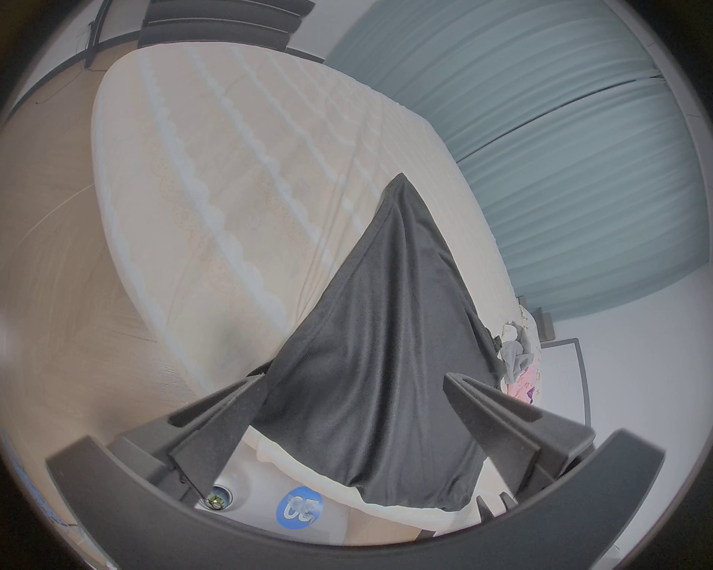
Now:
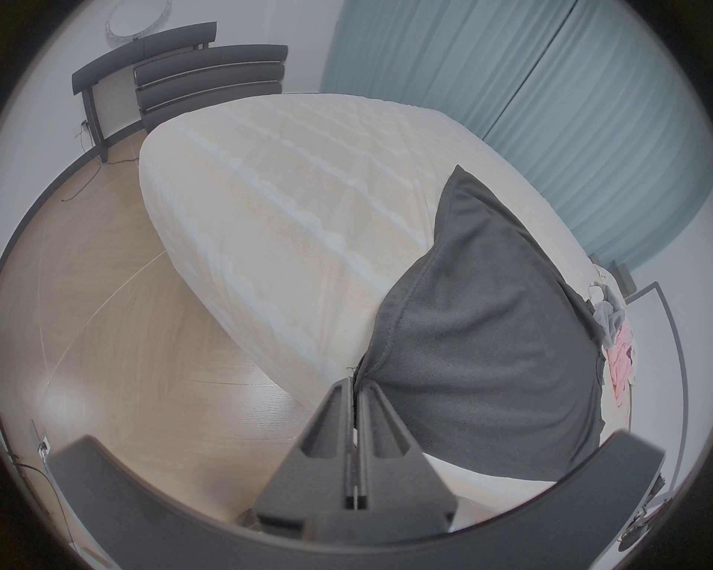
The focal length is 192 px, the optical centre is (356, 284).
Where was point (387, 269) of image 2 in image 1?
[258, 258]
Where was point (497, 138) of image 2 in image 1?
[475, 164]
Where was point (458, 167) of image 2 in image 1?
[401, 175]
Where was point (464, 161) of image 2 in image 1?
[417, 172]
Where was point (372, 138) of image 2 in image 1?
[325, 119]
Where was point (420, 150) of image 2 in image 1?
[373, 146]
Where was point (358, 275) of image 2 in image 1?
[224, 258]
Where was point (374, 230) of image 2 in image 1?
[263, 215]
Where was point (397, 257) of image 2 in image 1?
[276, 248]
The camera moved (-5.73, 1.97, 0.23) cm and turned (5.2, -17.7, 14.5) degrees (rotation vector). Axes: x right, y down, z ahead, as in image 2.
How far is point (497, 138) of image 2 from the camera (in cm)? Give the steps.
In image 1: (475, 164)
Lens distortion: too large to triangulate
Estimated depth ≈ 97.1 cm
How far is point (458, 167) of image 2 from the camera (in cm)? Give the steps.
In image 1: (401, 175)
Lens distortion: too large to triangulate
Estimated depth ≈ 28.6 cm
